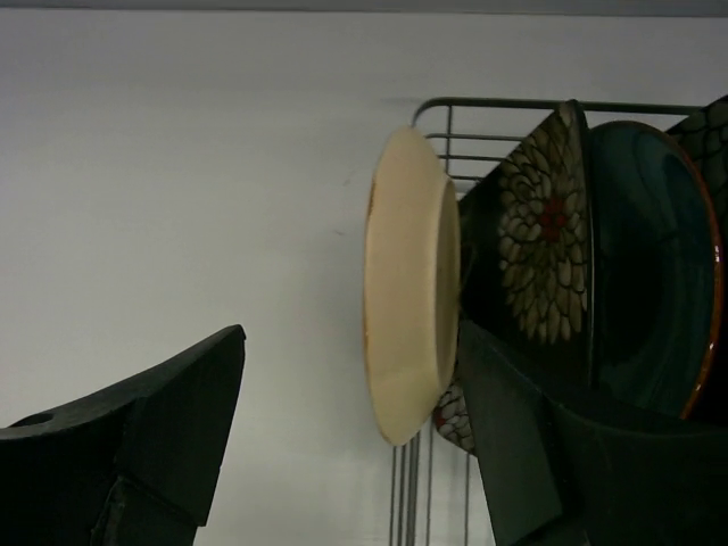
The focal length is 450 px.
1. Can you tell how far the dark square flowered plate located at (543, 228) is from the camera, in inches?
Roughly 10.3 inches from the viewpoint.
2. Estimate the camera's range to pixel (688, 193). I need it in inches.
I'd say 8.2 inches.
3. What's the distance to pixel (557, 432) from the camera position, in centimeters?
I'd estimate 7.4 centimeters.
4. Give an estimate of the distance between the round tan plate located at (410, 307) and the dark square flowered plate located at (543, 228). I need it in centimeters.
Straight line: 10.3 centimeters.
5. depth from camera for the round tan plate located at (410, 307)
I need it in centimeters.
Roughly 21.7 centimeters from the viewpoint.
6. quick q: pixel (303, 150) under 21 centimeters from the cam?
No
